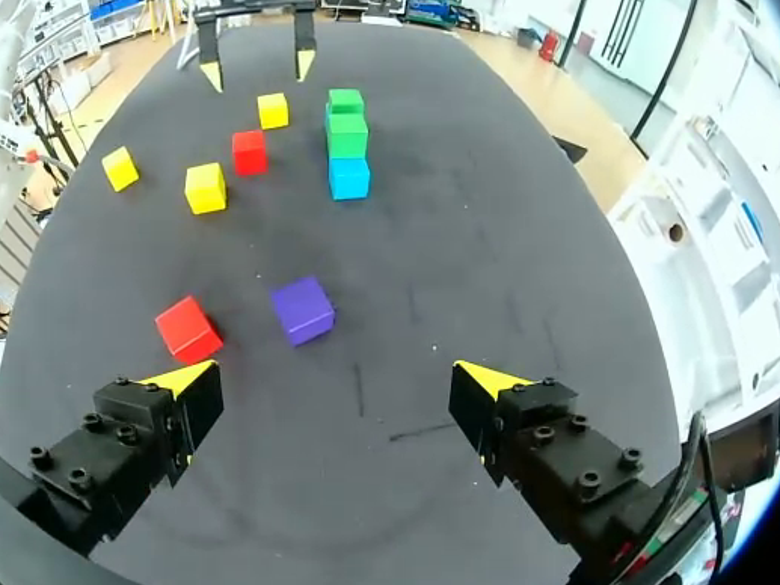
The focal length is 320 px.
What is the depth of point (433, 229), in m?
0.266
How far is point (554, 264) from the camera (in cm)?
25.5
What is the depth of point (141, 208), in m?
0.261
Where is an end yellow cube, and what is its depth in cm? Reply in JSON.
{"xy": [118, 163], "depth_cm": 25.5}
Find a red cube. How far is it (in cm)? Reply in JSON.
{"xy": [189, 333], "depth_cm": 17.1}
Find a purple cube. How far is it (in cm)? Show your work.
Pixel: (302, 306)
Endpoints: (292, 284), (316, 336)
Size in pixels = sqrt((316 - 292)^2 + (336 - 284)^2) = 57 px
Real size ≈ 3.6 cm
Distance from the camera = focal length * real size / size in pixels = 320 * 3.6 / 57 = 20.2 cm
